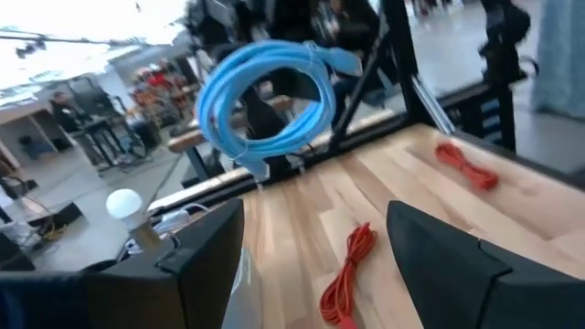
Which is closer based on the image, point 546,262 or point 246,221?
point 546,262

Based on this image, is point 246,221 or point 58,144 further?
point 58,144

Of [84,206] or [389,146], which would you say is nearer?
[389,146]

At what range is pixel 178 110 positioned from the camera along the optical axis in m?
5.12

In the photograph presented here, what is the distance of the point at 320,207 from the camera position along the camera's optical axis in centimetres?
55.0

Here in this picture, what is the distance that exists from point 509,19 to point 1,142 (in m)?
6.31

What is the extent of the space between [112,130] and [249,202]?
523.5cm

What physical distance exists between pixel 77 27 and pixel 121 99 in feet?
3.70

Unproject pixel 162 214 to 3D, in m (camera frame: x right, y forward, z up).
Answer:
(-0.342, 0.761, -0.122)

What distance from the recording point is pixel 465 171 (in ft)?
1.56

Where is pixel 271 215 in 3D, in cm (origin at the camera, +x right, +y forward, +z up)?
(-4.5, 59.0, -9.5)

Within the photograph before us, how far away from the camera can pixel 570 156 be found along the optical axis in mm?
1608

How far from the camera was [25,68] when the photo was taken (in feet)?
14.25

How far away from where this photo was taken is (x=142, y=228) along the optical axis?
575 millimetres

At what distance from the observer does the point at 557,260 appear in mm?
302

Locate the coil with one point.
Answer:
(266, 99)

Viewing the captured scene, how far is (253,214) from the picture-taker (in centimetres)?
62.0

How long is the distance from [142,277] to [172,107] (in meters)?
5.52
